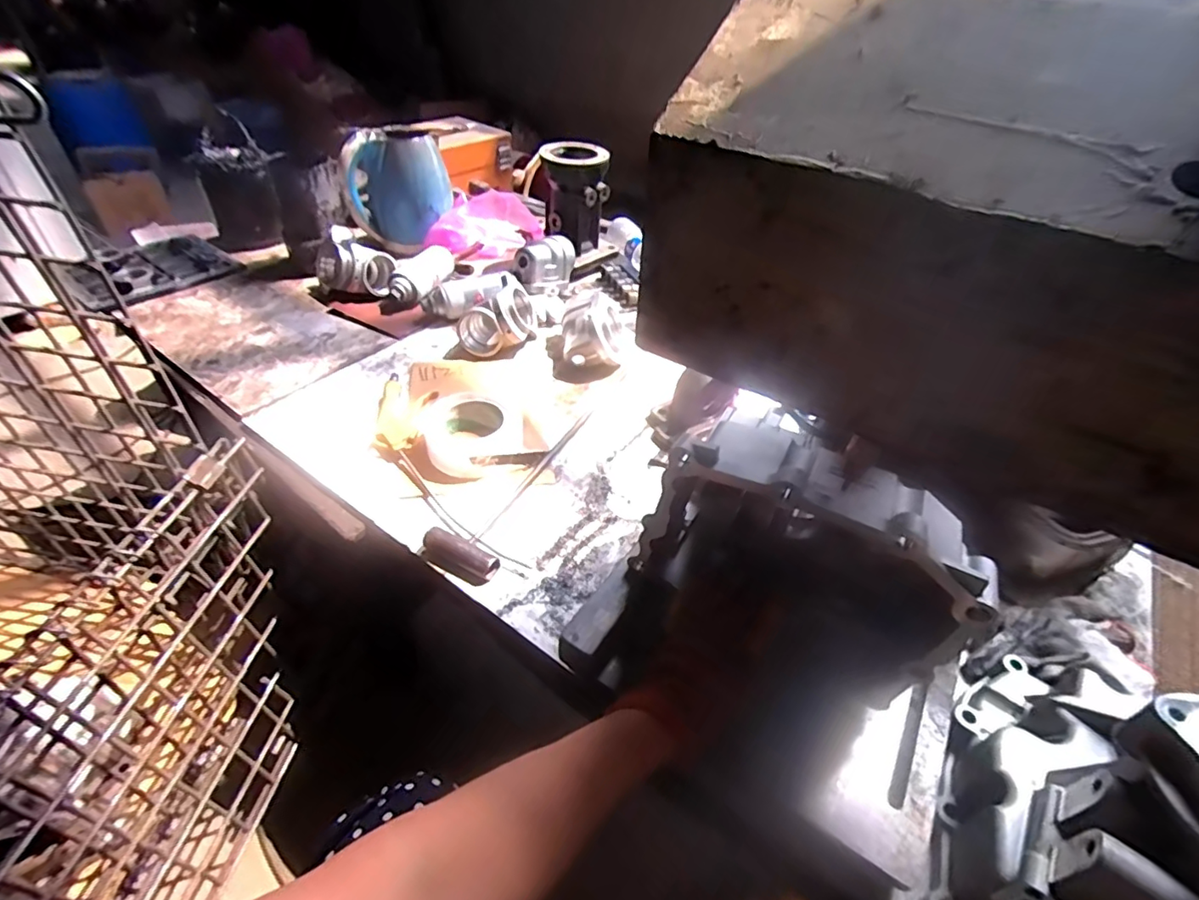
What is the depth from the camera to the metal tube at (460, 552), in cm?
58.5
